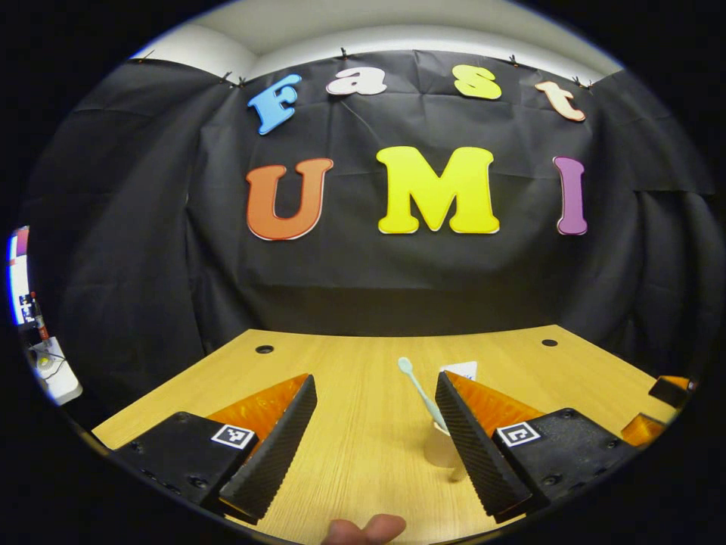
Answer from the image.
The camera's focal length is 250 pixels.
est. distance the surface at (327, 159) to the surface at (376, 268): 40.5 cm
est. distance the surface at (306, 208) to the surface at (438, 259): 41.9 cm
est. distance the surface at (433, 185) to the surface at (195, 341): 96.7 cm
the surface at (195, 341) depth estimate: 67.6 cm
closer to camera (the surface at (306, 208) vs the surface at (243, 357)): the surface at (243, 357)
the surface at (327, 159) z distance from camera: 65.8 cm
sensor-to-surface at (376, 268) distance: 67.6 cm
the surface at (438, 259) z distance from camera: 64.8 cm
